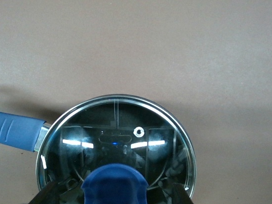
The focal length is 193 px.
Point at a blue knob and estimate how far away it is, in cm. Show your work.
Position in the image: (115, 196)
Opposite edges: (84, 200), (146, 195)
Apparent size = sqrt((146 - 84)^2 + (200 - 195)^2) = 62 px
Physical size ≈ 5.2 cm
Distance from the camera = focal length * physical size / apparent size = 193 * 5.2 / 62 = 16.2 cm
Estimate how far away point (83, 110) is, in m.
0.202
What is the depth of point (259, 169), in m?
0.301
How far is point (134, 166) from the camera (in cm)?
21.7
